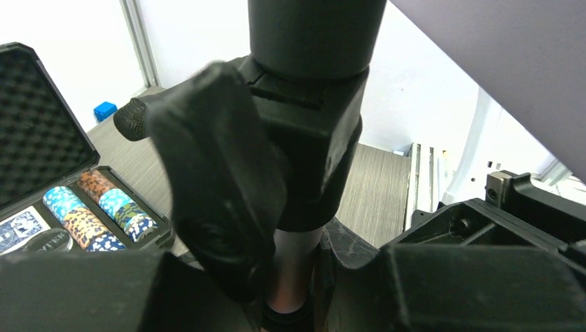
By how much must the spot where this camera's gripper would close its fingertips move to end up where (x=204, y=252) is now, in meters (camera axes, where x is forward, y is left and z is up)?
(-0.094, 0.013, 0.003)

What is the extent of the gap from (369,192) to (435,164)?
187 millimetres

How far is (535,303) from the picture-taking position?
30 millimetres

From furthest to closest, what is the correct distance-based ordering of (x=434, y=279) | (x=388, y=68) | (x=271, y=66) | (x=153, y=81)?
1. (x=153, y=81)
2. (x=388, y=68)
3. (x=271, y=66)
4. (x=434, y=279)

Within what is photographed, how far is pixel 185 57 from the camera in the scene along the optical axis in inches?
29.92

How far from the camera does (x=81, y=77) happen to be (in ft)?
2.14

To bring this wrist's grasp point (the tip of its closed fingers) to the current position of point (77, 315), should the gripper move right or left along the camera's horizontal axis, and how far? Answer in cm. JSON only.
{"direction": "left", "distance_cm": 1.8}

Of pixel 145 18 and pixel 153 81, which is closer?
pixel 145 18

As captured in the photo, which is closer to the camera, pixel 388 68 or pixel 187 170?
pixel 187 170

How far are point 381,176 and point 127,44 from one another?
0.69m

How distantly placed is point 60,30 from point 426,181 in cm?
80.1

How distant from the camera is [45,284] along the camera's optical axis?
3.1 cm

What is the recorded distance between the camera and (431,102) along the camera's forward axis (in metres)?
0.64

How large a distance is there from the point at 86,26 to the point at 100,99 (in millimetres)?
162

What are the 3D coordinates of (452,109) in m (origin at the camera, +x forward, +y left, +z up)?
(0.634, -0.342, 0.122)

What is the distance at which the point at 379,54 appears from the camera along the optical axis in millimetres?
602

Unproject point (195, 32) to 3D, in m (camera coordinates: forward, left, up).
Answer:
(0.705, 0.230, 0.318)

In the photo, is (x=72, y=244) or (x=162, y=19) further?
(x=162, y=19)

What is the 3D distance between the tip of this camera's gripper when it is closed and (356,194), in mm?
467

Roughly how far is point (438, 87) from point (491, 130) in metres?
0.28

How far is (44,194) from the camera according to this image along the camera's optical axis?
47.1 centimetres

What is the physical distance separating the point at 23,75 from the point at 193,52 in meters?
0.37

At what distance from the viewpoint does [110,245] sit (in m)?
0.40

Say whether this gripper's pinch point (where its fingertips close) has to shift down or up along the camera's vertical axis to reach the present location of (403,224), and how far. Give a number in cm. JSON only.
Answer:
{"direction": "down", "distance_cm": 8.8}

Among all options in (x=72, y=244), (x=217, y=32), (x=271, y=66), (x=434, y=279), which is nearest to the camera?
(x=434, y=279)

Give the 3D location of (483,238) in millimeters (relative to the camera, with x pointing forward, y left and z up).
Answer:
(142, -91, -34)

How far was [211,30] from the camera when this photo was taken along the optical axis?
68.8cm
